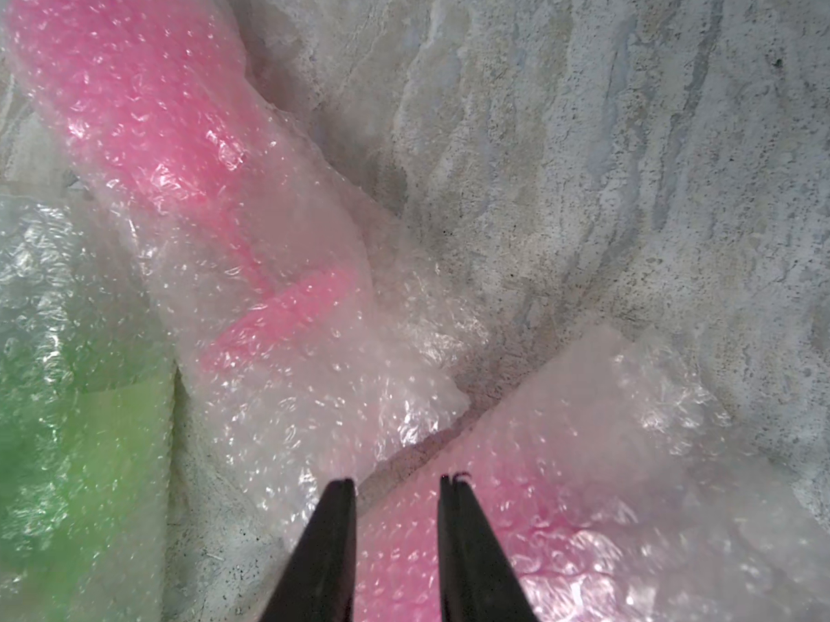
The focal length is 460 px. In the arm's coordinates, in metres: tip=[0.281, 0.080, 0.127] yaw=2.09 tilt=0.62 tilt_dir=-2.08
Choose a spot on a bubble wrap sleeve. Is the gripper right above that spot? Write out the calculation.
Bubble wrap sleeve: pixel (312, 392)
Spot straight below the gripper: (481, 381)
Error right in the image ≈ -0.050 m
Error up in the image ≈ 0.005 m (measured in the arm's xy plane; from this camera angle, the point appears below the landing spot)
Image right, in the arm's axes = (cos(yaw), sin(yaw)) = (cos(2.09), sin(2.09)) = (-0.496, 0.868)
Image up, in the arm's axes = (-sin(yaw), cos(yaw)) = (-0.868, -0.496)
Move = error right × image right + error up × image up = -0.050 × (-0.496, 0.868) + 0.005 × (-0.868, -0.496) = (0.020, -0.046) m
Target = tip + move = (0.281, 0.080) + (0.020, -0.046) = (0.301, 0.034) m
Length of the move = √(0.020² + (-0.046)²) = 0.050 m
Lined up (within 0.02 m)? 0.050 ≥ 0.02, so no
